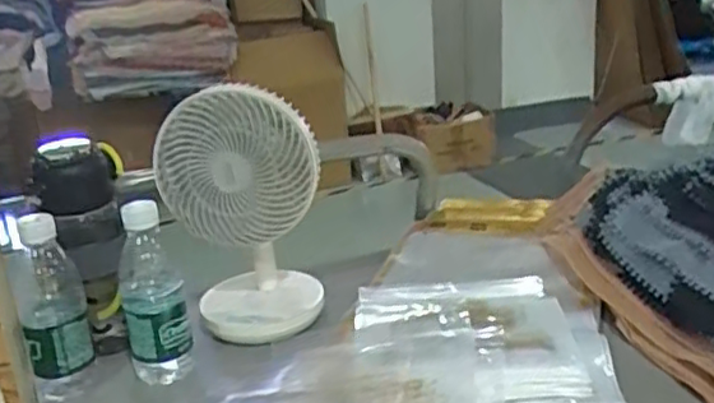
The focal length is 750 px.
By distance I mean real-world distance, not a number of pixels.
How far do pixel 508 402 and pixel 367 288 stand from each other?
278 mm

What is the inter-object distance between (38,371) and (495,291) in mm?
443

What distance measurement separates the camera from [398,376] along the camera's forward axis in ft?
2.077

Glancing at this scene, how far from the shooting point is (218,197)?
2.445 ft

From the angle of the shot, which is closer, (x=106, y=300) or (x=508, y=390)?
(x=508, y=390)

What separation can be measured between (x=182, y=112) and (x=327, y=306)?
10.77 inches

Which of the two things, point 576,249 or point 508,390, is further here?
point 576,249

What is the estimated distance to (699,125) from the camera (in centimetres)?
113.0

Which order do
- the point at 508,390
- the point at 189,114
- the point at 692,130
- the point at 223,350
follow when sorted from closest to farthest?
the point at 508,390 → the point at 189,114 → the point at 223,350 → the point at 692,130

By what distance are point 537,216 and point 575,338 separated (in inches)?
11.72

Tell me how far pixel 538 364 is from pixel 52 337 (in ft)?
1.447

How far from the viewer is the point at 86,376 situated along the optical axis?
2.340 feet

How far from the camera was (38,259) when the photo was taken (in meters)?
0.698

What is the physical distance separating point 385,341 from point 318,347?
0.072m

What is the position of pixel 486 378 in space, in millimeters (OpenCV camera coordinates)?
(107, 147, 624)

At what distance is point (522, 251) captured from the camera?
0.891 metres

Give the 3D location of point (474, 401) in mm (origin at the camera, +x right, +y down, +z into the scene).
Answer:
(94, 158, 598)

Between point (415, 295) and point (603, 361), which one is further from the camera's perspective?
point (415, 295)

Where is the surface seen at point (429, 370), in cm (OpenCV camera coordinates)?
(6.1, 14.3, 63.7)

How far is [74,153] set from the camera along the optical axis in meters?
0.749

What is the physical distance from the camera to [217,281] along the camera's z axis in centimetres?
83.2

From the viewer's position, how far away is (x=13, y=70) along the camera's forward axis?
2.459 meters

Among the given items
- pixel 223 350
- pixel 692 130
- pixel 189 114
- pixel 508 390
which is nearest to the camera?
pixel 508 390
